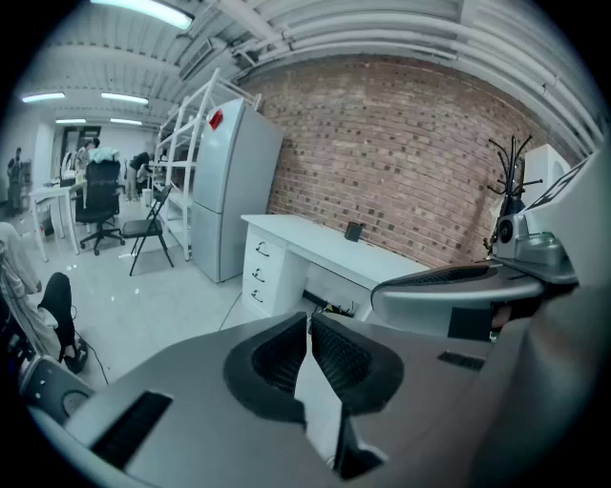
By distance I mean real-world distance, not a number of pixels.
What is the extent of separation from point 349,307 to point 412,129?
4.947 feet

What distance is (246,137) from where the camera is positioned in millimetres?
874

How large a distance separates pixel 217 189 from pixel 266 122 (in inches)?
26.49

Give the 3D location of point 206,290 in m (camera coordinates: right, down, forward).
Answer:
(-0.888, 0.420, 1.084)

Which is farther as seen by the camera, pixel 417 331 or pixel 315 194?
pixel 315 194

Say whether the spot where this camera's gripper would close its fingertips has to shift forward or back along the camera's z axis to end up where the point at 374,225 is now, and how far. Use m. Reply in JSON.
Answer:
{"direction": "forward", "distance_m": 0.930}

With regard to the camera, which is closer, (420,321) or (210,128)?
(420,321)

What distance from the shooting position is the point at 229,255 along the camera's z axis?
120.2 cm

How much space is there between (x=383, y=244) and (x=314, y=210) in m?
0.636

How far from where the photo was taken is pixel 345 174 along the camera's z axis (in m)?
1.070

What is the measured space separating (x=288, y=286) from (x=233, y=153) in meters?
1.026

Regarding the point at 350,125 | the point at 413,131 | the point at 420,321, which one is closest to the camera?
the point at 420,321

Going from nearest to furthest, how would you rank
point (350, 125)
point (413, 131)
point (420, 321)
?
point (420, 321) → point (413, 131) → point (350, 125)

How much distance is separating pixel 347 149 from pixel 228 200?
1.017 metres

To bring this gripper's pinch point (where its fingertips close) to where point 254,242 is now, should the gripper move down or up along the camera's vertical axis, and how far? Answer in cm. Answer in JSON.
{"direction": "up", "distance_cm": 5.4}

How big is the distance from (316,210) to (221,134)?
0.963m

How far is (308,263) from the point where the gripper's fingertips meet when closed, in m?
1.067

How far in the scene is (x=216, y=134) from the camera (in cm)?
82.7

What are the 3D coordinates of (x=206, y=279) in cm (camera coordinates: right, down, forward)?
(-96.4, 35.5, 119.0)

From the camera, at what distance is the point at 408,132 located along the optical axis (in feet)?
2.579

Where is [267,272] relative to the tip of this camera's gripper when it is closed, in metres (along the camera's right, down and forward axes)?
(-0.257, 0.130, 0.758)

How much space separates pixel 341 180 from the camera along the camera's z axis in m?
1.095

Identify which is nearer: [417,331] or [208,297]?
[417,331]

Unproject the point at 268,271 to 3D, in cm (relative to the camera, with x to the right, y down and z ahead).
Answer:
(-24.1, 17.6, 86.2)

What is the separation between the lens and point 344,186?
1093mm

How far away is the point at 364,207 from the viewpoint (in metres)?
1.054

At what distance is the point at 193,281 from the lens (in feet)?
3.636
